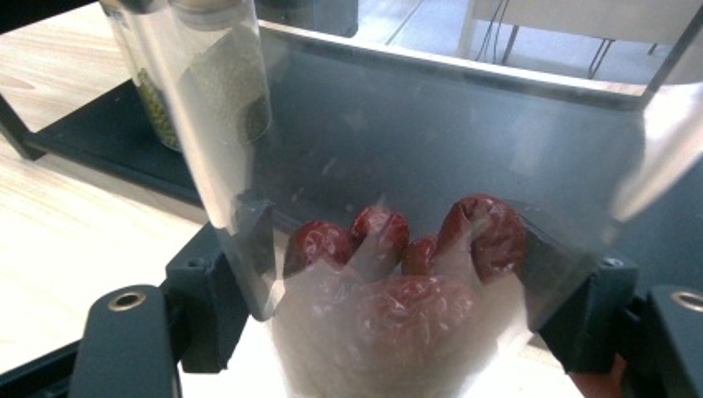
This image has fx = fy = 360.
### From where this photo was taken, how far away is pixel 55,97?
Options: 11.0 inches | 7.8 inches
11.0 inches

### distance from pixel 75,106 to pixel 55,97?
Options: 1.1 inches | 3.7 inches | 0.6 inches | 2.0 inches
1.1 inches

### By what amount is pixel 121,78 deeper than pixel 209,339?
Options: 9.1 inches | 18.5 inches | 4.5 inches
9.1 inches

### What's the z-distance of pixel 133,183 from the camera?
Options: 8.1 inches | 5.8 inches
8.1 inches

